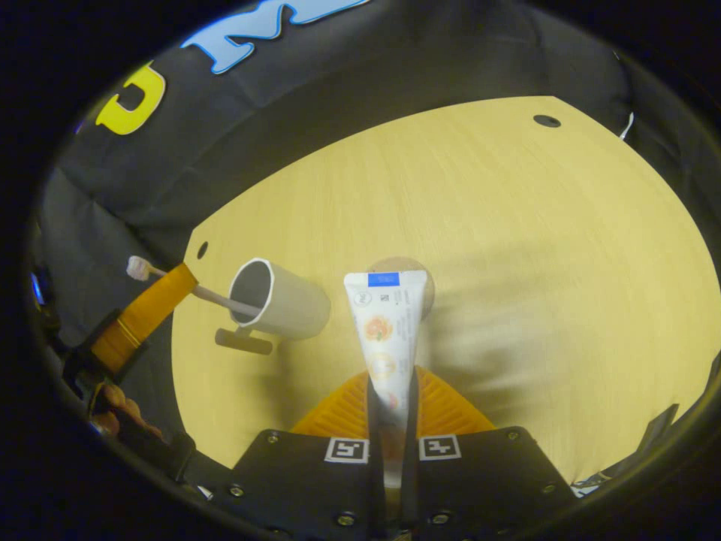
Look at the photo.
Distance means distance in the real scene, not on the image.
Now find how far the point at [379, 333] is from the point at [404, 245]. Approximately 199 millimeters.
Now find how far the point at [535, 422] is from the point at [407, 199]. Approximately 348 millimeters.
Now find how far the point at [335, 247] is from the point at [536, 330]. Approximately 278 millimeters.
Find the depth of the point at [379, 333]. Approximately 111 millimeters.
